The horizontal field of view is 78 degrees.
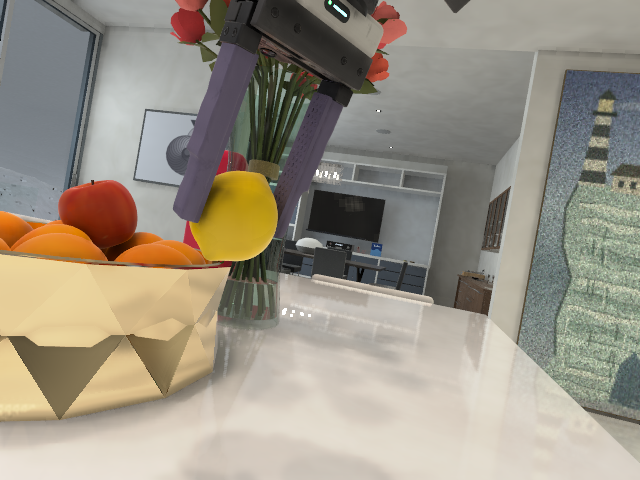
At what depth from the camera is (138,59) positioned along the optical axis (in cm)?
447.6

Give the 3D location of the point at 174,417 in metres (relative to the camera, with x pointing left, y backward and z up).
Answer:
(0.107, -0.293, -0.131)

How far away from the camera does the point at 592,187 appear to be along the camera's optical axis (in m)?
3.38

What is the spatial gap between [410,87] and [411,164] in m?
3.49

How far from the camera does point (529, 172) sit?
3.53 m

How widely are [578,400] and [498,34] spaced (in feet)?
10.43

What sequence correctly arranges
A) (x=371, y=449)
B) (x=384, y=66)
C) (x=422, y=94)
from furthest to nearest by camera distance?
(x=422, y=94)
(x=384, y=66)
(x=371, y=449)

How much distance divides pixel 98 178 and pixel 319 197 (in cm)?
549.8

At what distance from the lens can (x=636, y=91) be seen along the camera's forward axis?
3.32m

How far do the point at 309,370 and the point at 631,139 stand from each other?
4000 mm

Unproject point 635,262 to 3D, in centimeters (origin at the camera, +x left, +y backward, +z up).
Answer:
(-259.6, -327.8, -18.5)

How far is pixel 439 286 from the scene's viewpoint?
8.96m

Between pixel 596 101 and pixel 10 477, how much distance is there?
4263 mm

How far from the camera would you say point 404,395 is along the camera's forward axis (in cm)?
42.0

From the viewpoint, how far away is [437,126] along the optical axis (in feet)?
22.47

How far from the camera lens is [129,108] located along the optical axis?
4482mm

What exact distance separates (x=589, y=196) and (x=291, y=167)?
12.746ft

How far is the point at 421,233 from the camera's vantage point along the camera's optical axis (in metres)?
9.08

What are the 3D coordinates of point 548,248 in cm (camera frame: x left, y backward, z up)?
(-197.5, -344.3, -7.3)

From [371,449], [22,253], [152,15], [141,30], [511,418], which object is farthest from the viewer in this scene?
[141,30]

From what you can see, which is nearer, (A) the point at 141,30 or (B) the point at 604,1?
(B) the point at 604,1

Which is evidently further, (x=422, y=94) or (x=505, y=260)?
(x=422, y=94)
